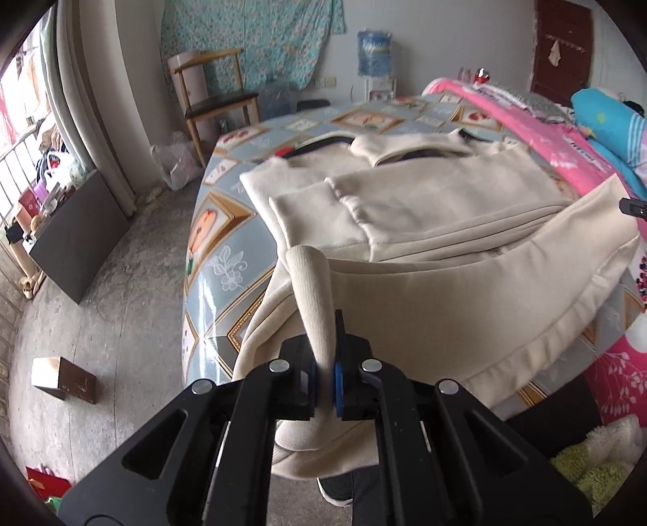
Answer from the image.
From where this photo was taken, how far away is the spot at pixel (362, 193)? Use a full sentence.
The depth at the spot at pixel (362, 193) is 268 mm.

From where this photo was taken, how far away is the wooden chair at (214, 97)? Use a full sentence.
The depth at the wooden chair at (214, 97) is 1153 mm.

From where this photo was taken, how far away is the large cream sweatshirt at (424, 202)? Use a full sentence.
The depth at the large cream sweatshirt at (424, 202) is 259 mm.

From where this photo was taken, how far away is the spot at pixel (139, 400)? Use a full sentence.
The depth at the spot at pixel (139, 400) is 540 mm.

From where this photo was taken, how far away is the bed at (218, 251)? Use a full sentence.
The depth at the bed at (218, 251) is 249 mm.

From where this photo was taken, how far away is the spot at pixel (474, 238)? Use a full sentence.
The depth at the spot at pixel (474, 238) is 206 mm.

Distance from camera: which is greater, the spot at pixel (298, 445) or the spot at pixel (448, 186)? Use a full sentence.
Of the spot at pixel (298, 445) and the spot at pixel (448, 186), the one sitting further away is the spot at pixel (448, 186).

